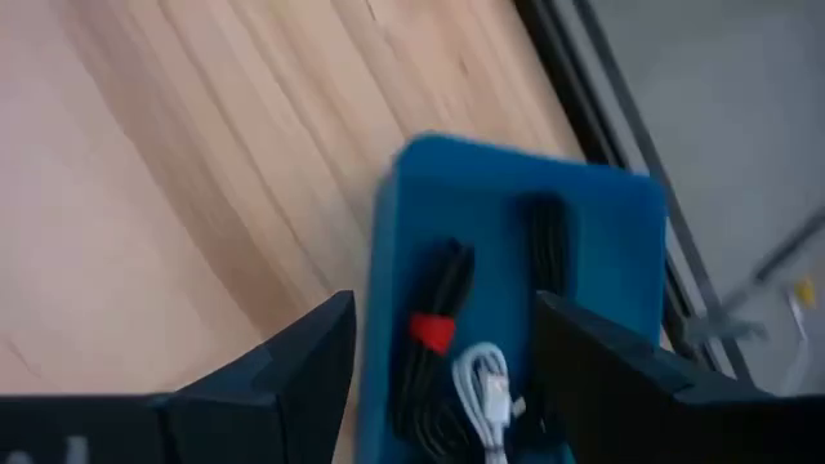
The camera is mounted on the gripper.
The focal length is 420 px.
What is the projected distance from the fingertips to the blue bin located at (456, 184) along the approach direction in centimetres?
18.5cm ahead.
If you want to line up with the blue bin located at (456, 184), is it a left or a right move?
The answer is right.
